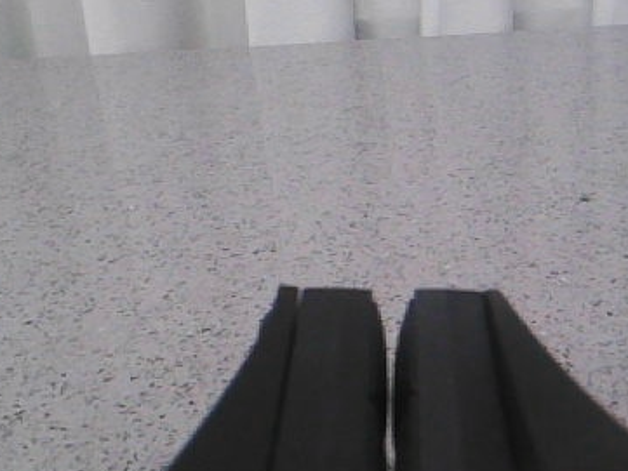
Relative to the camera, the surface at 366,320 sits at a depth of 4.2 in.
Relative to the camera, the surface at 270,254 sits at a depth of 14.2 in.
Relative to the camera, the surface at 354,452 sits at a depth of 3.3 in.
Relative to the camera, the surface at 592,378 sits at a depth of 10.3 in.
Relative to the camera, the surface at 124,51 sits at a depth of 28.1 in.
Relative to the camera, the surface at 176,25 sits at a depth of 28.5 in.
